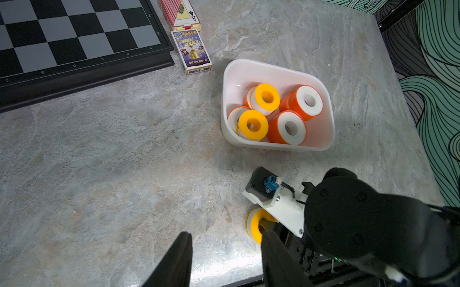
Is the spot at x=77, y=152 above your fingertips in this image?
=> yes
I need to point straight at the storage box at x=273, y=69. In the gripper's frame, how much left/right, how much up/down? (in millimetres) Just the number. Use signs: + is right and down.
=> (100, -70)
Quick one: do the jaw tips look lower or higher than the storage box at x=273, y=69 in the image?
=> lower
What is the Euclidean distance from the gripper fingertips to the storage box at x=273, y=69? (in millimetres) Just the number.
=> 337
